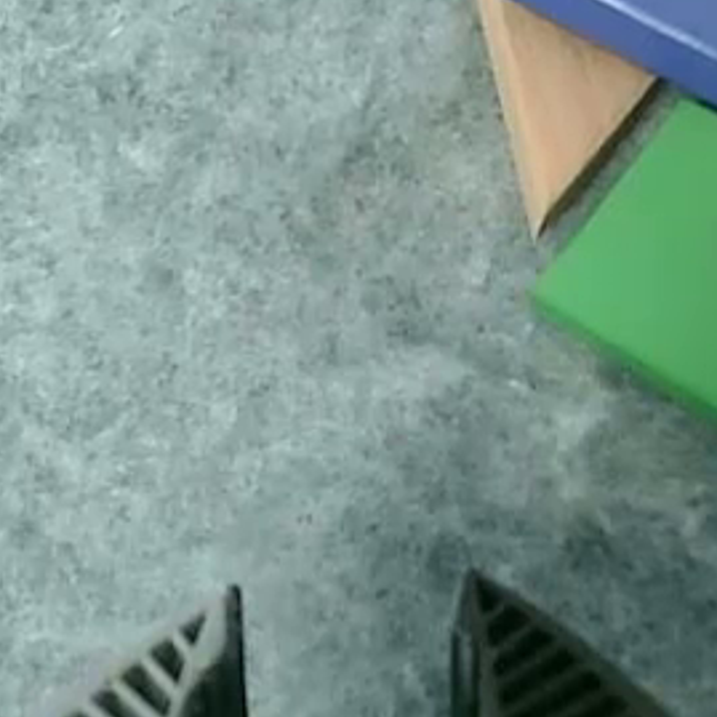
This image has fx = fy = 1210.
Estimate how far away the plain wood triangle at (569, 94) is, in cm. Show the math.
True size: about 2.0 cm
Edges: (503, 110), (651, 75)
Apparent size = sqrt((651 - 503)^2 + (110 - 75)^2) = 152 px
Depth = focal length * true size / apparent size = 1210 * 2.0 / 152 = 15.9 cm
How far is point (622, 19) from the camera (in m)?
0.158
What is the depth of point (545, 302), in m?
0.153
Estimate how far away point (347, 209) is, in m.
0.172
